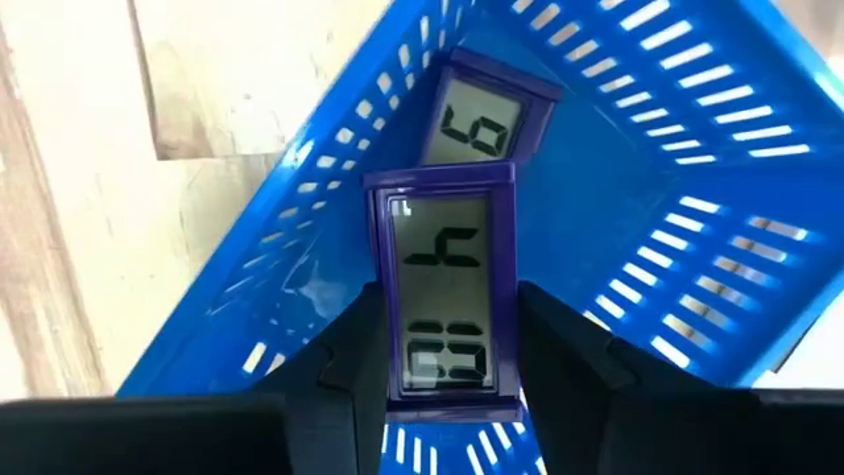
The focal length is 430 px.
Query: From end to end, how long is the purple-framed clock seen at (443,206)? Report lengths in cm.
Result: 6.1 centimetres
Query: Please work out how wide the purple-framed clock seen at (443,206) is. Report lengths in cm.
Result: 3.0 centimetres
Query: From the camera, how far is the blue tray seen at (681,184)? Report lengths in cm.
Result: 15.5 centimetres
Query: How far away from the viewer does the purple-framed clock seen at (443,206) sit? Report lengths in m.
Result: 0.101 metres
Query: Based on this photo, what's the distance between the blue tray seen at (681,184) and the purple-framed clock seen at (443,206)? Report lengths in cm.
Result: 10.5 centimetres
